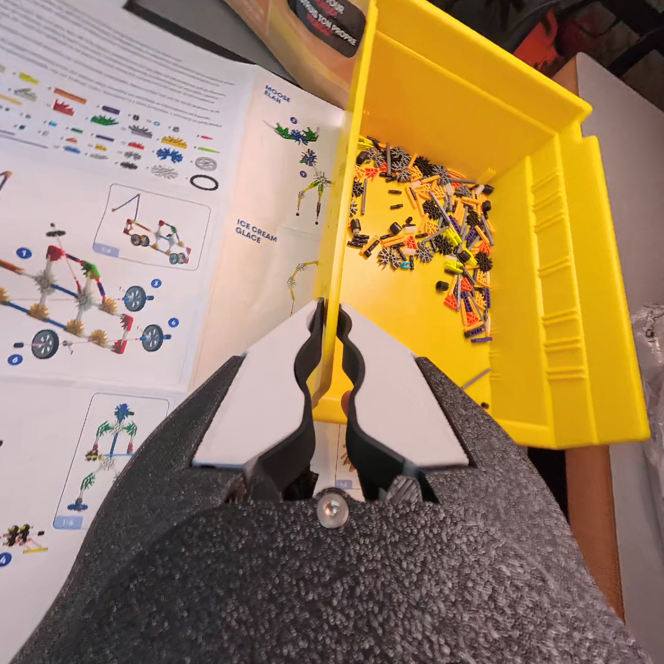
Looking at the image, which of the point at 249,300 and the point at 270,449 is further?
the point at 249,300

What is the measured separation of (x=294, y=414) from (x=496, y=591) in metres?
0.051

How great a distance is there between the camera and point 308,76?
0.264 metres

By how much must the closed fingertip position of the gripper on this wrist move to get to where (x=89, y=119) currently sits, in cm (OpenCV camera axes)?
(-18.1, -14.3, 5.5)

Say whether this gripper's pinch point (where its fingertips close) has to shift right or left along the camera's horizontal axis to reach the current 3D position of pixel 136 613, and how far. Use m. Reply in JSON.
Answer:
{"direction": "left", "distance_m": 0.028}

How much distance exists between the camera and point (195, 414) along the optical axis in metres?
0.075

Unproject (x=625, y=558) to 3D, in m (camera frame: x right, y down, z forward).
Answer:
(0.210, 0.162, 0.199)

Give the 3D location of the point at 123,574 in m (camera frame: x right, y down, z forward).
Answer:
(-0.033, 0.038, 0.044)

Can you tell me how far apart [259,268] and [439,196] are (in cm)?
20.0

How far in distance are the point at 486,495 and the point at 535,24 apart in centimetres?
53.3

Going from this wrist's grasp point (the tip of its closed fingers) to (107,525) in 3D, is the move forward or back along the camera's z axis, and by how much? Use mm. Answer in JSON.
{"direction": "back", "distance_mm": 100}

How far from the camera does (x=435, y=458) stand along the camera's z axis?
0.065 metres

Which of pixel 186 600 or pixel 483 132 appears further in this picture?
pixel 483 132

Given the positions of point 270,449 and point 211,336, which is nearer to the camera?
point 270,449

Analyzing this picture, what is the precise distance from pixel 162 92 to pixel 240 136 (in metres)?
0.067

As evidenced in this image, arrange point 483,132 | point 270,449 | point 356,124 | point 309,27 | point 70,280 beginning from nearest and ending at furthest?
point 270,449, point 356,124, point 70,280, point 309,27, point 483,132

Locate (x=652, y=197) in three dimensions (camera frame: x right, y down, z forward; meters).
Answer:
(0.380, -0.159, 0.330)

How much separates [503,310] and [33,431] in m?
0.358

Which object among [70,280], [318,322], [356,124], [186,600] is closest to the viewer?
[186,600]

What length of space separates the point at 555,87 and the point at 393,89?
0.433 ft

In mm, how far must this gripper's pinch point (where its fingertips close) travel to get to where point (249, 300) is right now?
91

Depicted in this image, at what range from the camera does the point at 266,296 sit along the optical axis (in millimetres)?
221

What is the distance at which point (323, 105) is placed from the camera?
11.04 inches

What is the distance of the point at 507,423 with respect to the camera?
0.655 feet

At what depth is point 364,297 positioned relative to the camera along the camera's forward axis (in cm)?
24.0

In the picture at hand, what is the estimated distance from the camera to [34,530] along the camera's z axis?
0.152 m

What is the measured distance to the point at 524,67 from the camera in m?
0.221
